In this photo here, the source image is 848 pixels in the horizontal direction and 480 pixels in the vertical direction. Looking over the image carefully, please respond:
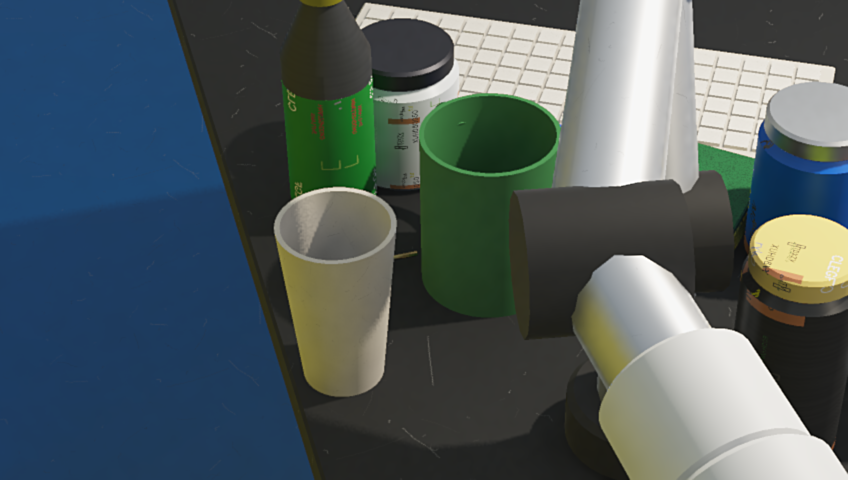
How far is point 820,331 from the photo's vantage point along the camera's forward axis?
90.5 centimetres

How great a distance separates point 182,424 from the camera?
190.7 cm

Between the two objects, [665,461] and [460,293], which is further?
[460,293]

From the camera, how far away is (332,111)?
42.76 inches

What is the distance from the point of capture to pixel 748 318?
92.3 cm

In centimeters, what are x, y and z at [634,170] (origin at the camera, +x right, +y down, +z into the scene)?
(9.0, -3.0, 74.6)

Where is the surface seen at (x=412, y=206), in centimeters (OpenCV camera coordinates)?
(-0.8, -2.2, 117.0)

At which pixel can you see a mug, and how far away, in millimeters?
(475, 199), 1026 millimeters

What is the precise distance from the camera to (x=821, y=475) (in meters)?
0.628

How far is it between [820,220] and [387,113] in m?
0.323

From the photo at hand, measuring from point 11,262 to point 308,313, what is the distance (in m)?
1.220

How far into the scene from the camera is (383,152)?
1.159m

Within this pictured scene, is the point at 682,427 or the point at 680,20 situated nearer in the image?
the point at 682,427

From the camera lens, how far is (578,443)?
0.977m

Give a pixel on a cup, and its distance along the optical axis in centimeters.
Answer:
(338,289), 96.7 centimeters

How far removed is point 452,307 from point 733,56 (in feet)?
1.086

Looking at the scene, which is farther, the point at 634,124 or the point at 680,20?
the point at 680,20

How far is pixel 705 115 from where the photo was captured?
1.218m

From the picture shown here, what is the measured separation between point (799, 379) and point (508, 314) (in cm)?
21.6
